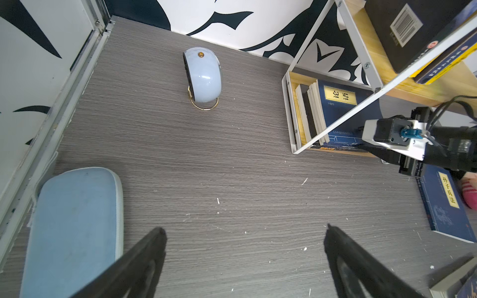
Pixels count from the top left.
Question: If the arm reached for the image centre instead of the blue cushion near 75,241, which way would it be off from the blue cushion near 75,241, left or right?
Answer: right

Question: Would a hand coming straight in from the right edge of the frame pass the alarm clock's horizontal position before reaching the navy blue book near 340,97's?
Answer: no

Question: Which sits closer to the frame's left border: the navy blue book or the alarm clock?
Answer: the alarm clock

